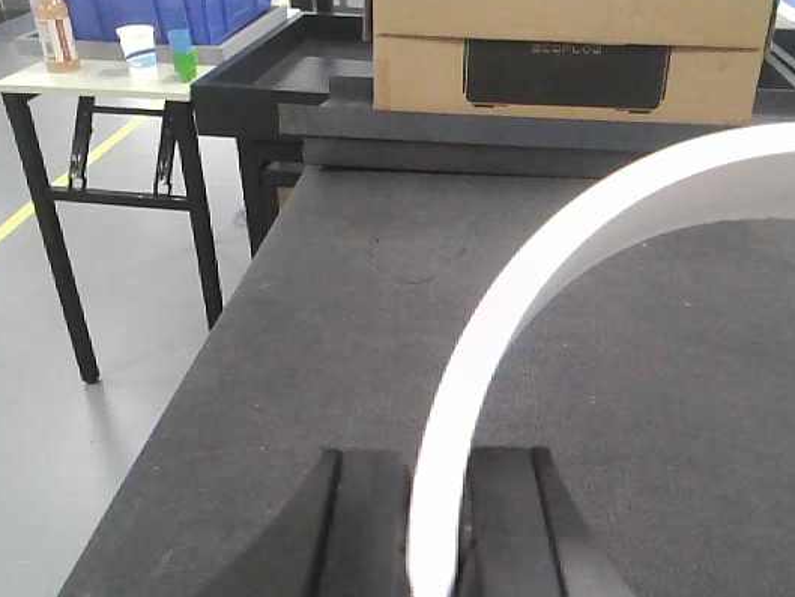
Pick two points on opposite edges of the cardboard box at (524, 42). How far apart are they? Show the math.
True span ≈ 49.4 cm
Edges: (373, 42), (768, 42)
Span in the image = 768 − 373 = 395 px
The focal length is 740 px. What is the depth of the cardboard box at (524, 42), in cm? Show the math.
Depth = focal length × true span ÷ span in the image = 740 × 49.4 ÷ 395 = 92.5 cm
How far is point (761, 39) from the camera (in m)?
0.923
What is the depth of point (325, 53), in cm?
208.7
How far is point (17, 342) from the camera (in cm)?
215.0
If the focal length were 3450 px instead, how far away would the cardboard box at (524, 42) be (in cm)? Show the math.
Depth = focal length × true span ÷ span in the image = 3450 × 49.4 ÷ 395 = 431.5 cm
